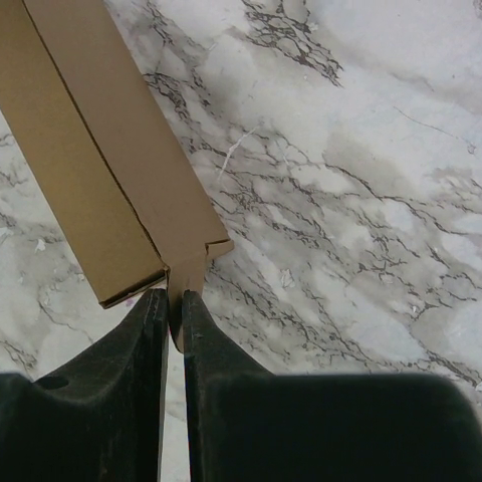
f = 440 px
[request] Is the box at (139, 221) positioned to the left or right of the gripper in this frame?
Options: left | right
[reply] left
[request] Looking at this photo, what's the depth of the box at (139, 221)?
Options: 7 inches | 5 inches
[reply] 7 inches
